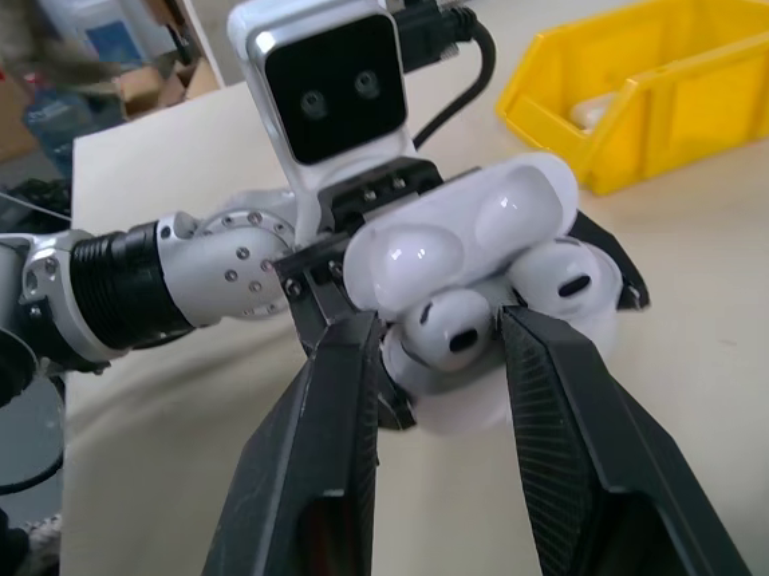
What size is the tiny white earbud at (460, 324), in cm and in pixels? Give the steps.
Physical size ≈ 2.0 cm
Opposite edges: (408, 351), (490, 310)
Size in pixels = √((490 − 408)² + (351 − 310)²) = 92 px
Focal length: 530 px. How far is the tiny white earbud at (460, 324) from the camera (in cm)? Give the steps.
Depth = focal length × physical size / size in pixels = 530 × 2.0 / 92 = 11.5 cm
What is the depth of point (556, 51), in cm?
40.9
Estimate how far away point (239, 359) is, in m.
0.311
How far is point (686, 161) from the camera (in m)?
0.371
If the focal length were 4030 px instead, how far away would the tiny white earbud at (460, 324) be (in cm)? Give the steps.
Depth = focal length × physical size / size in pixels = 4030 × 2.0 / 92 = 87.6 cm
